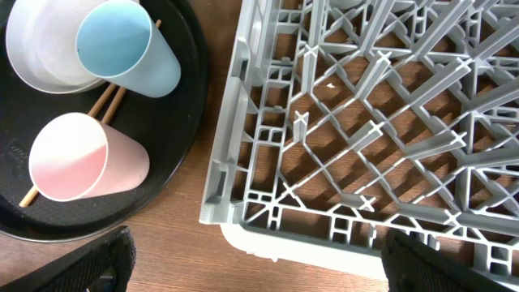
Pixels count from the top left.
Query: Turning the camera which way, left or right, would fail to move the cup toward the centre of the frame? Format: JSON
Result: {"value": "right"}
Query: Should a rope on the shallow black tray at (159, 121) be pulled rightwards to centre it in the frame? Format: JSON
Result: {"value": "yes"}
Query: Which image half, left or right, should the arm drop a lid in so it is on the other side from the cup? Format: JSON
Result: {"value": "right"}
